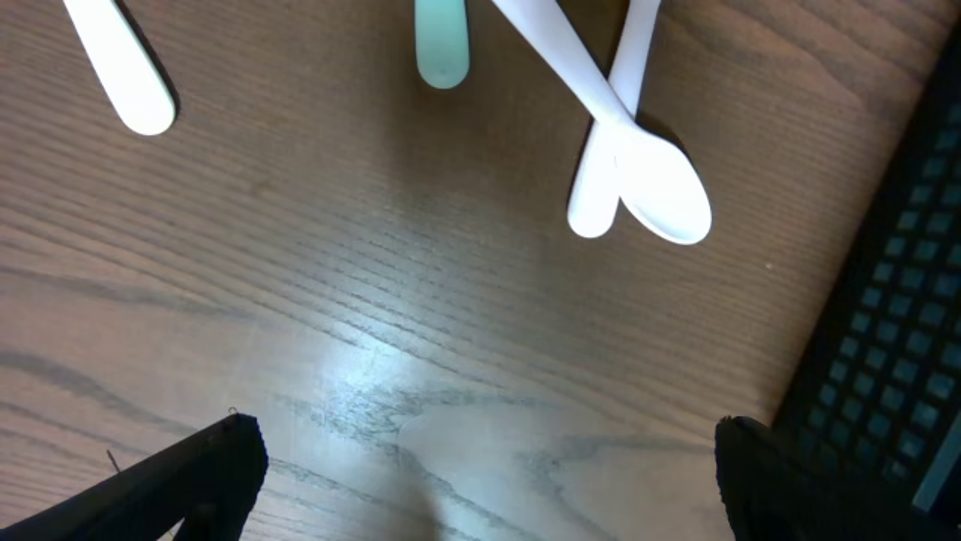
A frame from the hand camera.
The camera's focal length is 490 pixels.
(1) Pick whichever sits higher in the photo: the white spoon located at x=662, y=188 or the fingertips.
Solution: the white spoon located at x=662, y=188
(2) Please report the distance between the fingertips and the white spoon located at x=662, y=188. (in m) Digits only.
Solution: 0.16
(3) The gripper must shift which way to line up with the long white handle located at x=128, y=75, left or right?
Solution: left
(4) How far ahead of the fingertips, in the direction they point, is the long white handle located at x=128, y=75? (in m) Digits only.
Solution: 0.14
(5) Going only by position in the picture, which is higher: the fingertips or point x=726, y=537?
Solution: the fingertips
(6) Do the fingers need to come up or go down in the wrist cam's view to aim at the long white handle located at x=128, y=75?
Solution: up
